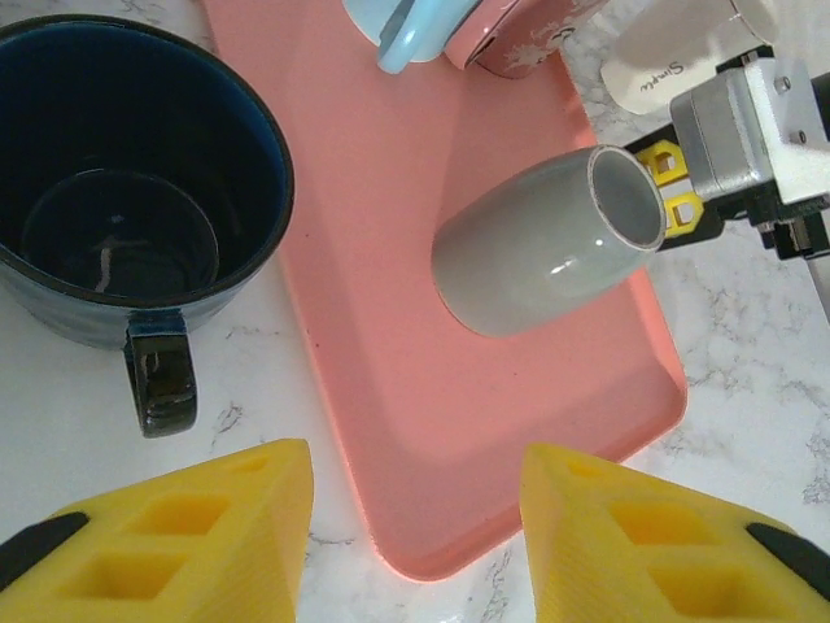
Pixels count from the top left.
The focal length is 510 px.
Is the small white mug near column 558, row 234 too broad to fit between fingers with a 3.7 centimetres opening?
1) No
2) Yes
2
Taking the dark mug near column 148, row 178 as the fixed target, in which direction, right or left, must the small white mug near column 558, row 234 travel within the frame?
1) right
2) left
2
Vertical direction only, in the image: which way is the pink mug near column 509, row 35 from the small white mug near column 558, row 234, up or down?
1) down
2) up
2
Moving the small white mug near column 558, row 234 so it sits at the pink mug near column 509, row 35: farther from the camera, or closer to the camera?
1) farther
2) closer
1
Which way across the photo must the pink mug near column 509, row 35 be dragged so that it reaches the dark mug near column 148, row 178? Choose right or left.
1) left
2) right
1
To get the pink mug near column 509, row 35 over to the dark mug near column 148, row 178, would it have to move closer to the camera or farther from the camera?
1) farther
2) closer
2
